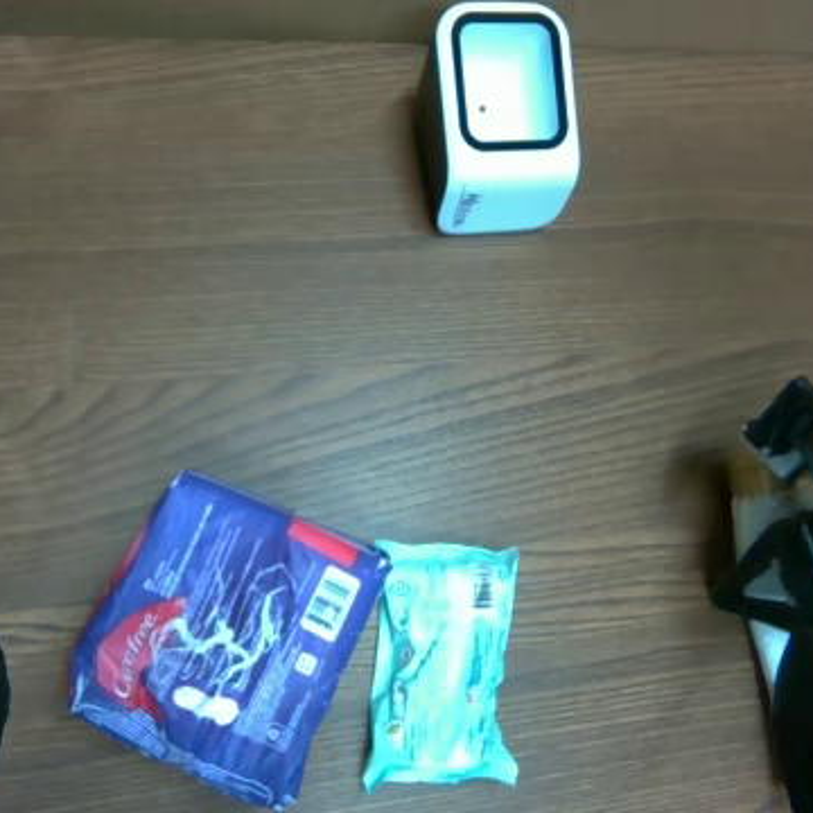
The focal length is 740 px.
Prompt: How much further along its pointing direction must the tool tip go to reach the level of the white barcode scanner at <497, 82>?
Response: Roughly 0.421 m.

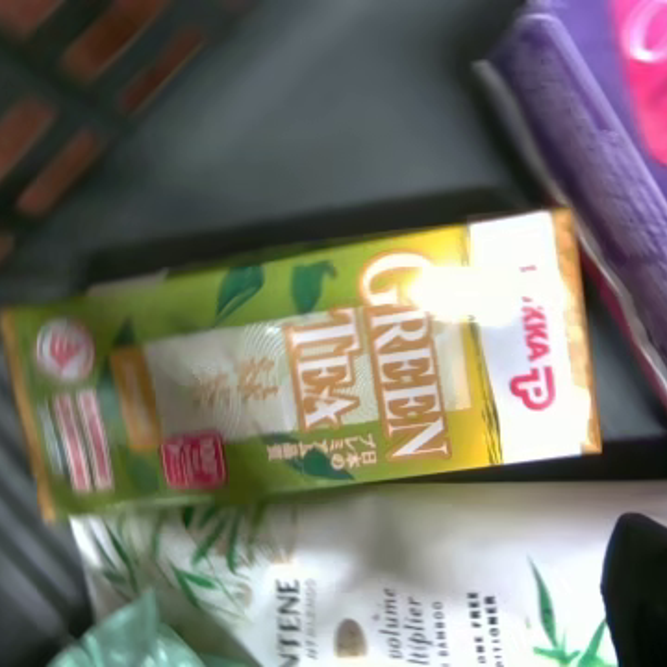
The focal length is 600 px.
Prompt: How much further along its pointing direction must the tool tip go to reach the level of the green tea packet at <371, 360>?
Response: Roughly 0.046 m.

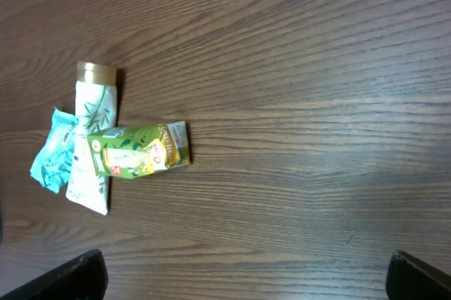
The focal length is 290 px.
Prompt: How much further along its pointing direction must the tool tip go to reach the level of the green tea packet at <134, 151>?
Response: Roughly 0.242 m.

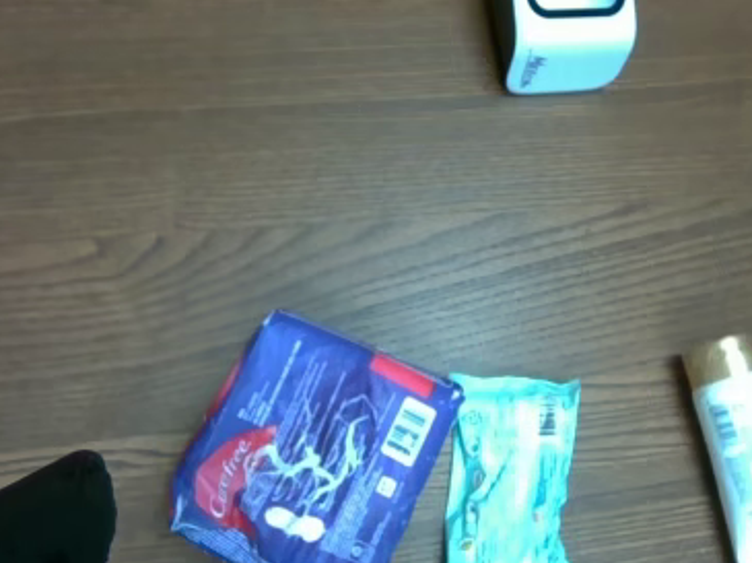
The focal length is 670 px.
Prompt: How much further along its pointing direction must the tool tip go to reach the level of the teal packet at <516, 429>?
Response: Roughly 0.243 m.

